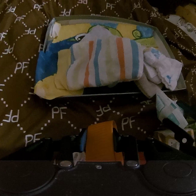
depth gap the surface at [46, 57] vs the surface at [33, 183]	7.3 in
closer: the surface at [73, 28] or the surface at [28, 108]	the surface at [28, 108]
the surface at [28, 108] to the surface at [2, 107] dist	2.3 in
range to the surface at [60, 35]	10.7 in
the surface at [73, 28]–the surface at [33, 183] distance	14.0 in
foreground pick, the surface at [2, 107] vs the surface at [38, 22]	the surface at [2, 107]
